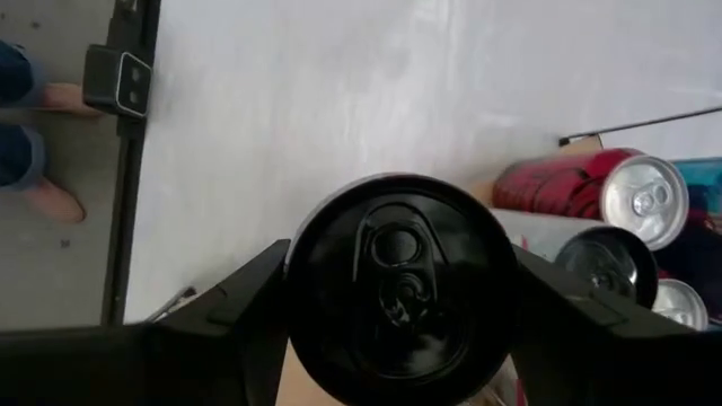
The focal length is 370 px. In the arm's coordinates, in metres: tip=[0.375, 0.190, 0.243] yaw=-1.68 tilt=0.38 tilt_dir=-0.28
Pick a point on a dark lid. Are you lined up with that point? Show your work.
Dark lid: pixel (402, 277)
Spot straight below the gripper: (393, 266)
Error right in the picture: about -0.002 m
Error up in the picture: about 0.000 m
Picture right, in the arm's axes = (cos(yaw), sin(yaw)) = (cos(-1.68), sin(-1.68)) = (-0.109, -0.994)
Picture up, in the arm's axes = (-sin(yaw), cos(yaw)) = (0.994, -0.109)
Move = error right * picture right + error up * picture up = -0.002 * (-0.109, -0.994) + 0.000 * (0.994, -0.109) = (0.000, 0.002) m
Goal = tip + move = (0.375, 0.190) + (0.000, 0.002) = (0.375, 0.192) m
Distance to move = sqrt(0.000^2 + 0.002^2) = 0.002 m
Lined up (within 0.02 m)? 0.002 < 0.02, so yes
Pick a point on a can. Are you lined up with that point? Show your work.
Can: pixel (592, 248)
Spot straight below the gripper: (393, 266)
Error right in the picture: about 0.103 m
Error up in the picture: about -0.002 m
Picture right, in the arm's axes = (cos(yaw), sin(yaw)) = (cos(-1.68), sin(-1.68)) = (-0.109, -0.994)
Picture up, in the arm's axes = (-sin(yaw), cos(yaw)) = (0.994, -0.109)
Move = error right * picture right + error up * picture up = 0.103 * (-0.109, -0.994) + (-0.002) * (0.994, -0.109) = (-0.013, -0.102) m
Goal = tip + move = (0.375, 0.190) + (-0.013, -0.102) = (0.362, 0.088) m
Distance to move = sqrt((-0.013)^2 + (-0.102)^2) = 0.103 m
Lined up (within 0.02 m)? 0.103 >= 0.02, so no
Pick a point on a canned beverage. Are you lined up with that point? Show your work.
Canned beverage: pixel (617, 186)
Spot straight below the gripper: (393, 266)
Error right in the picture: about 0.143 m
Error up in the picture: about 0.030 m
Picture right, in the arm's axes = (cos(yaw), sin(yaw)) = (cos(-1.68), sin(-1.68)) = (-0.109, -0.994)
Picture up, in the arm's axes = (-sin(yaw), cos(yaw)) = (0.994, -0.109)
Move = error right * picture right + error up * picture up = 0.143 * (-0.109, -0.994) + 0.030 * (0.994, -0.109) = (0.014, -0.145) m
Goal = tip + move = (0.375, 0.190) + (0.014, -0.145) = (0.389, 0.045) m
Distance to move = sqrt(0.014^2 + (-0.145)^2) = 0.146 m
Lined up (within 0.02 m)? 0.146 >= 0.02, so no
